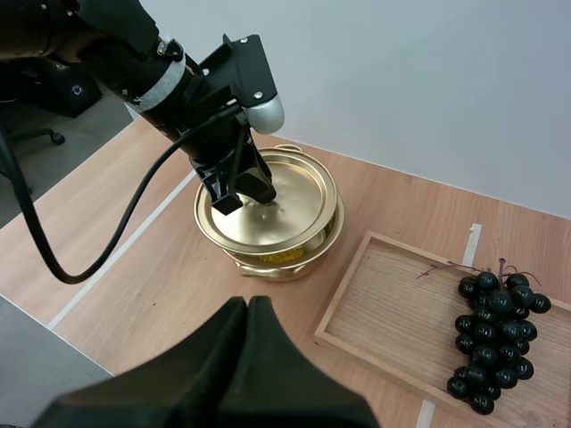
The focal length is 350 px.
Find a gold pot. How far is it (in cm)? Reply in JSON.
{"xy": [277, 240], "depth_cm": 37.4}
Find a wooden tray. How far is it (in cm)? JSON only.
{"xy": [389, 318], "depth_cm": 39.9}
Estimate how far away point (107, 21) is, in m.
0.220
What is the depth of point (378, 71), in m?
0.444
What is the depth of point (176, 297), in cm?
45.3
